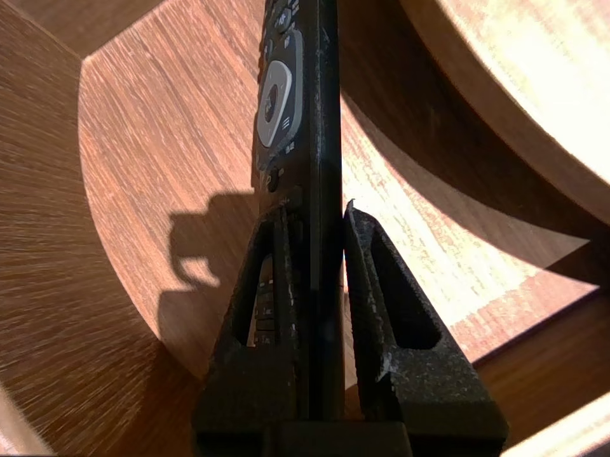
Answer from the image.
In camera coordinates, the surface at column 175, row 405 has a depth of 0.182 m.
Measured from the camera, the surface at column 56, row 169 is 0.193 m away.
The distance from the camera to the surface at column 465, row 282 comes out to 0.216 m.
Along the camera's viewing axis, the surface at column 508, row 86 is 0.110 m out.
